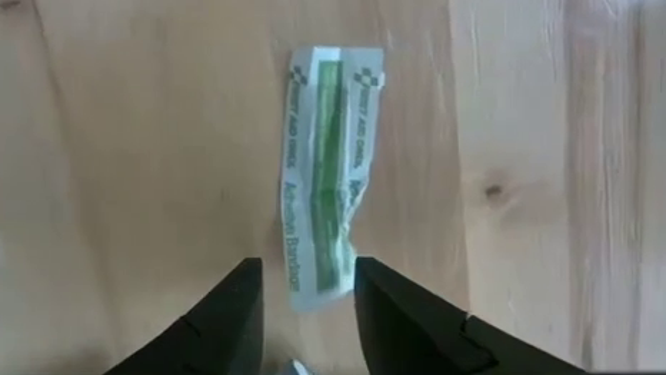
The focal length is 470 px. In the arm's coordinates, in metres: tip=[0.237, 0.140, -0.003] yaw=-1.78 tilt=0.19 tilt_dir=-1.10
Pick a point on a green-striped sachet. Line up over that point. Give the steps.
Green-striped sachet: pixel (323, 175)
Going straight down, the gripper lands at: (314, 271)
Offset right in the picture ≈ 0.002 m
Offset up in the picture ≈ 0.024 m
Picture right, in the arm's axes = (cos(yaw), sin(yaw)) = (cos(-1.78), sin(-1.78)) = (-0.208, -0.978)
Picture up, in the arm's axes = (-sin(yaw), cos(yaw)) = (0.978, -0.208)
Move = offset right × picture right + offset up × picture up = 0.002 × (-0.208, -0.978) + 0.024 × (0.978, -0.208) = (0.023, -0.007) m
Goal = tip + move = (0.237, 0.140) + (0.023, -0.007) = (0.260, 0.133) m
Distance to move = √(0.023² + (-0.007)²) = 0.024 m
Lined up before the move (within 0.02 m)? 0.024 ≥ 0.02, so no
